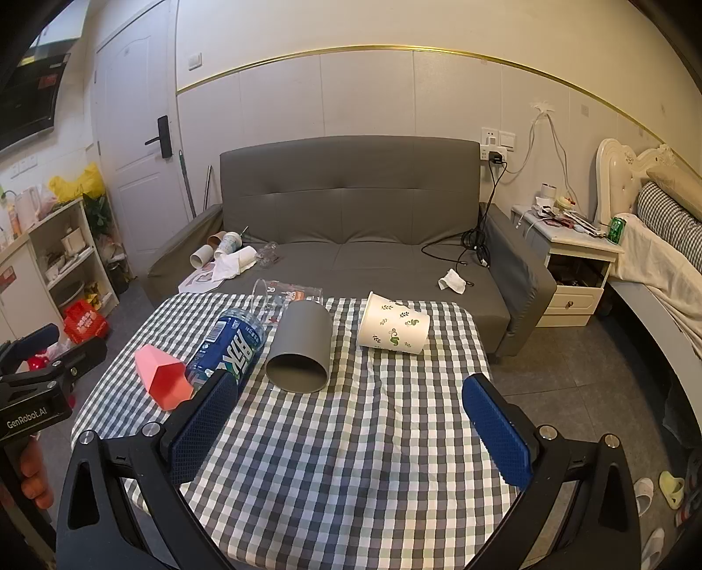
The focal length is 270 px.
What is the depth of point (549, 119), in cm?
79.9
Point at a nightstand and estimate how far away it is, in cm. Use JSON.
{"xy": [571, 263], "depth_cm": 98.6}
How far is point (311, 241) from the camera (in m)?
1.147
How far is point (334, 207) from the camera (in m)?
1.083
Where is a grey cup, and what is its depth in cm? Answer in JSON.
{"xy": [301, 347], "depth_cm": 27.4}
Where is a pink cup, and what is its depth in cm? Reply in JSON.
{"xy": [165, 377], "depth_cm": 25.2}
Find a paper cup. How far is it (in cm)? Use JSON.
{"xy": [393, 325], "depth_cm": 31.5}
